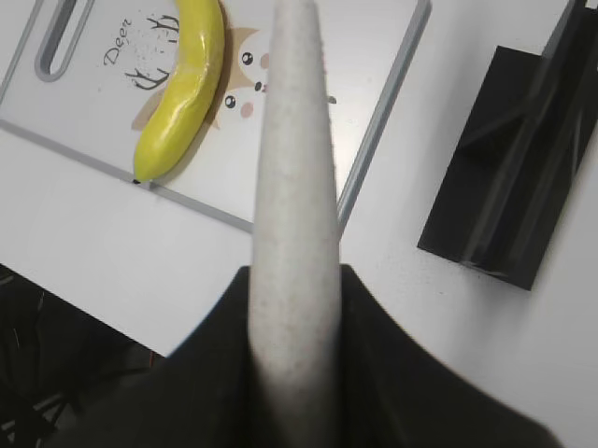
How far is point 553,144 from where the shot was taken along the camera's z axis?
20.4 centimetres

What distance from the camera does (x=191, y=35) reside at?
36.5 centimetres

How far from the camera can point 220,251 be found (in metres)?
0.377

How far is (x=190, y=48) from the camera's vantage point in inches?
14.38

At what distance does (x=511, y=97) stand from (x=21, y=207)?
0.434 m

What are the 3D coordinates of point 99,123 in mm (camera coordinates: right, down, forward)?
(-183, -76, 420)

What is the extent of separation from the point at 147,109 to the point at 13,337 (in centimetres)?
120.9

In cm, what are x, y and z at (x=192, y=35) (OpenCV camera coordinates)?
(-8.5, -13.5, 36.4)

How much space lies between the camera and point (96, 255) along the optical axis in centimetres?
40.9

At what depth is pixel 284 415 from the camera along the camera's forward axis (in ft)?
0.283

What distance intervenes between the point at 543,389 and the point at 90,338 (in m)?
1.202

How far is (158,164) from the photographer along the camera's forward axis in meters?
0.369

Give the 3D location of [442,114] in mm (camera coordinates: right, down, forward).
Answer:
(104, -68, 339)

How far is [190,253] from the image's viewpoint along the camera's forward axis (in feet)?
1.260

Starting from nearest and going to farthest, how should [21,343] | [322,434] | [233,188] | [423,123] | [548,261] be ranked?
[322,434], [548,261], [423,123], [233,188], [21,343]

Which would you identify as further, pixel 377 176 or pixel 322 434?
pixel 377 176

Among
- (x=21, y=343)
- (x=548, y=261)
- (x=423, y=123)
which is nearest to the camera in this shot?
(x=548, y=261)

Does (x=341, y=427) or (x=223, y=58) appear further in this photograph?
(x=223, y=58)

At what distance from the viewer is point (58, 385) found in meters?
1.243

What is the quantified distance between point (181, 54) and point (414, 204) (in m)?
0.218

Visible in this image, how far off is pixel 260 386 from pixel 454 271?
0.266m
